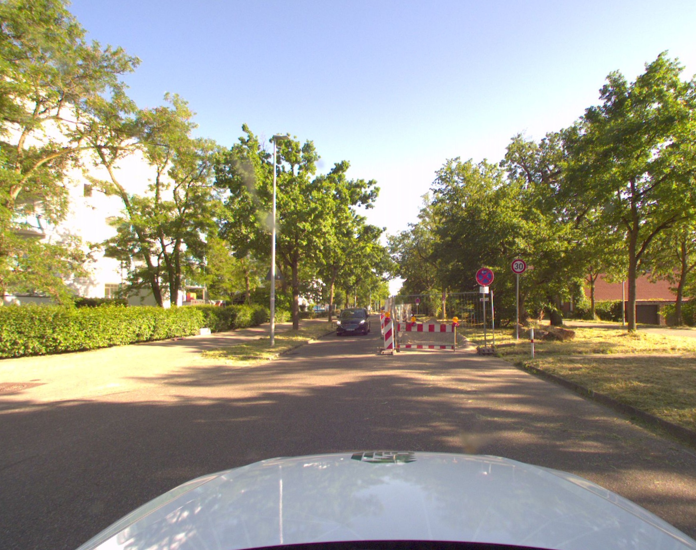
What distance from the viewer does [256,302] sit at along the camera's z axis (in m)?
37.0

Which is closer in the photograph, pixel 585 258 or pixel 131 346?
pixel 131 346

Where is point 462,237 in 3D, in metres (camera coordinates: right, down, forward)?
(6.27, -1.97, 20.73)

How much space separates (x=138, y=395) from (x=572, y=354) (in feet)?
38.7

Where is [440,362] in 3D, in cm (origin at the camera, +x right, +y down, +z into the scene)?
(261, 243, 1053)

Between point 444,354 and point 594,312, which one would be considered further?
point 594,312

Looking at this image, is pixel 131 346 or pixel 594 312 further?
pixel 594 312

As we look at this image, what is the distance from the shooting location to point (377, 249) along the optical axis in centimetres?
3978

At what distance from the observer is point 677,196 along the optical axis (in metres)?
13.0

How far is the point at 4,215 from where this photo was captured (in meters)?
16.3

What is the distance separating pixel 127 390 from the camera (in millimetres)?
8277

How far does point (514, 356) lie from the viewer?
37.8 ft

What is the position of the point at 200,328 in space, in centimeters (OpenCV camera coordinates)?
(-792, 293, 2159)

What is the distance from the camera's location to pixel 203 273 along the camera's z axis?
28898 millimetres

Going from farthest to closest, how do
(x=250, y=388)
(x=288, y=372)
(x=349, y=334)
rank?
(x=349, y=334) > (x=288, y=372) > (x=250, y=388)

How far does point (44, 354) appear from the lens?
1314cm

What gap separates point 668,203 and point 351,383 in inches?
662

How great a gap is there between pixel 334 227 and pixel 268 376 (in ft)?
54.1

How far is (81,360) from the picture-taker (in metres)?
12.2

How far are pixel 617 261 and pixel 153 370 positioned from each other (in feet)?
67.1

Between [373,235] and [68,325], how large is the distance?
81.7ft

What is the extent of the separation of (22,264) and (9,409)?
15951mm

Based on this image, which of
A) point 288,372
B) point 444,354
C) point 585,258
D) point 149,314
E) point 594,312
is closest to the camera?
point 288,372
